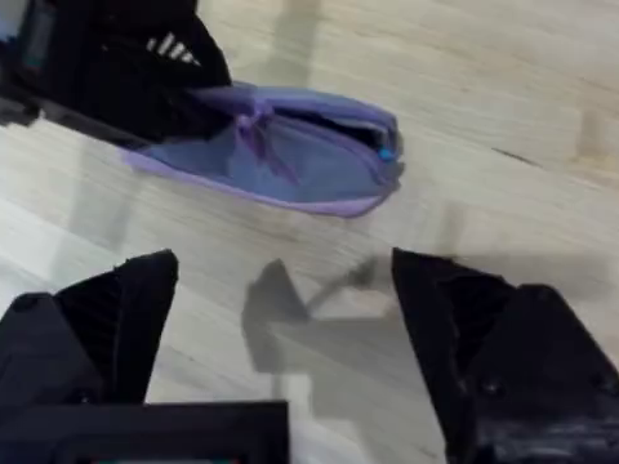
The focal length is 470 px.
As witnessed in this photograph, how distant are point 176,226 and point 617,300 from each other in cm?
31.5

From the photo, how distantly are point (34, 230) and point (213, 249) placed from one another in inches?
6.53

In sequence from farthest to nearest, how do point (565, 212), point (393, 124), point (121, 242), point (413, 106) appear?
point (121, 242) > point (413, 106) > point (565, 212) > point (393, 124)

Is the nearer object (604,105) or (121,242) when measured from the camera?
(604,105)

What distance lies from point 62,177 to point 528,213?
0.370 m

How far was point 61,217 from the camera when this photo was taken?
0.391 metres

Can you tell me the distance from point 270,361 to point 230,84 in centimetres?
19.9

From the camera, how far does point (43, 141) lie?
402mm

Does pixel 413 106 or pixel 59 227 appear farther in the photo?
pixel 59 227

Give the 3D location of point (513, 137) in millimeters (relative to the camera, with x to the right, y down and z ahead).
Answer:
(143, -67, 339)

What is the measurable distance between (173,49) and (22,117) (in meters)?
0.096

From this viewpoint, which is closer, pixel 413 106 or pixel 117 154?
pixel 413 106

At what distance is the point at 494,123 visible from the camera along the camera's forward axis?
0.342 m

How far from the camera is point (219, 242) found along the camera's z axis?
36.6cm

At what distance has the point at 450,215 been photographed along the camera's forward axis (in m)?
0.341

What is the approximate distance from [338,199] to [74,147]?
244mm

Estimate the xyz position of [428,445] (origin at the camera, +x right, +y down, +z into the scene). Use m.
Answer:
(0.080, 0.145, 0.327)

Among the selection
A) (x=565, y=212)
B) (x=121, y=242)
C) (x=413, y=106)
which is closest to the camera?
(x=565, y=212)

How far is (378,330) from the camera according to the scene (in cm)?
34.0

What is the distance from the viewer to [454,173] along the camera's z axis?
343 millimetres

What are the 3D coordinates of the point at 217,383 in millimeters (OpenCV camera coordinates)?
(-70, 115, 355)

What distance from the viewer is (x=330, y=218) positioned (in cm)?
35.4

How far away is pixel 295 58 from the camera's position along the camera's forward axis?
371 mm
